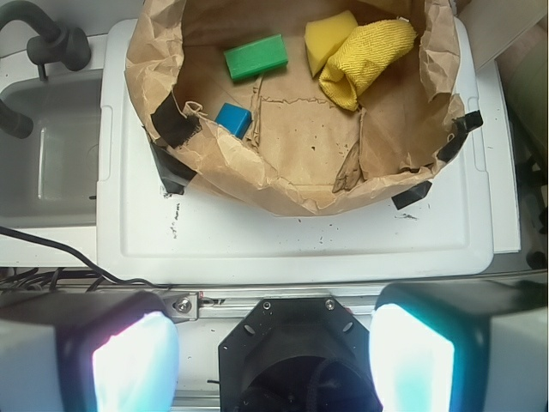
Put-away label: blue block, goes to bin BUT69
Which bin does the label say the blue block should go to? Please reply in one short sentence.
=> The blue block should go to bin BUT69.
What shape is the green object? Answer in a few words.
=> A rectangular block
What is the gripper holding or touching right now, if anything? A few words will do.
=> Nothing, it looks empty
What is the distance between the white board at (300, 239) and the sink at (43, 147), measured point to point (millimetres)? A rough figure will do.
=> 322 millimeters
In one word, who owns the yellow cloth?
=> Unknown
